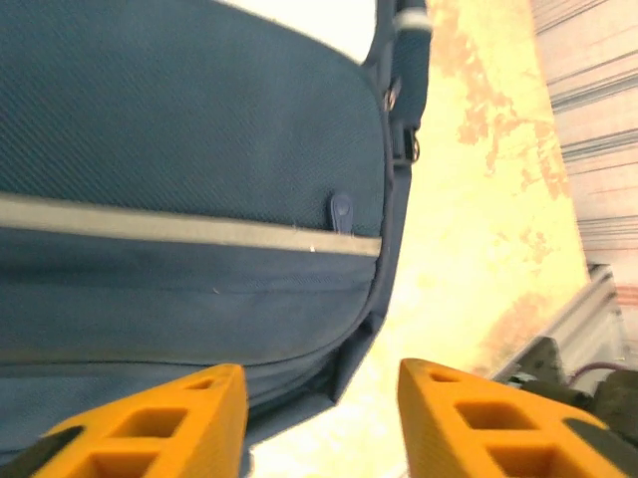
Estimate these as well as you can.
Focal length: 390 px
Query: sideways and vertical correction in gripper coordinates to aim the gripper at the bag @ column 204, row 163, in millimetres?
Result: 47 left, then 29 up
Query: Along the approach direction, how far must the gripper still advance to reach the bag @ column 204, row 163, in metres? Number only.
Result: 0.088
